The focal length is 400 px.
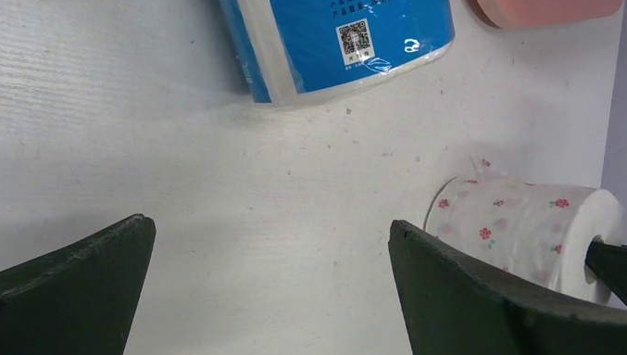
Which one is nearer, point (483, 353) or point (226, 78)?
point (483, 353)

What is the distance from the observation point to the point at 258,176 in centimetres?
25.5

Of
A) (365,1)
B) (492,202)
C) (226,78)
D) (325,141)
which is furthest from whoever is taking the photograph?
(492,202)

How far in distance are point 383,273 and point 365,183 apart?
8.3 cm

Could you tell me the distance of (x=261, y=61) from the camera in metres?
0.181

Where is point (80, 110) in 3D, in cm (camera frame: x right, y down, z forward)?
(-11.3, -3.2, 18.5)

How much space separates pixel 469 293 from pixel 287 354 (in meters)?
0.228

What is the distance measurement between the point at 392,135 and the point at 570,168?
0.390 m

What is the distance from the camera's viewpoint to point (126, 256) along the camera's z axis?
0.397 feet

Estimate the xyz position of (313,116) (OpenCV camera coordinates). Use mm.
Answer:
(-1, -42, 280)

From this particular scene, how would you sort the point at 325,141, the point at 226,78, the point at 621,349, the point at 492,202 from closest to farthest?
the point at 621,349 < the point at 226,78 < the point at 325,141 < the point at 492,202

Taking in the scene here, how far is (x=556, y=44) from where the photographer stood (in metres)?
0.516

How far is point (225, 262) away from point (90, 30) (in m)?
0.148

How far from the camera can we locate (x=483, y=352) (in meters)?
0.082

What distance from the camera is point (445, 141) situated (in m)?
0.385

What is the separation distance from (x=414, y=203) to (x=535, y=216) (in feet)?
0.308

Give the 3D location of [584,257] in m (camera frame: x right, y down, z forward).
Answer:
(0.202, 0.059, 0.312)

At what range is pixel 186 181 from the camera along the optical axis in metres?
0.224

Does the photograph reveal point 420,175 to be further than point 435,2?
Yes

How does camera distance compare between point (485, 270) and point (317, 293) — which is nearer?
point (485, 270)

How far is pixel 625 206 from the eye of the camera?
25.87 inches

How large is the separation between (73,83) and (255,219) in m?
0.129

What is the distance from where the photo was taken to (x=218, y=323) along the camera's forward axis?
246mm
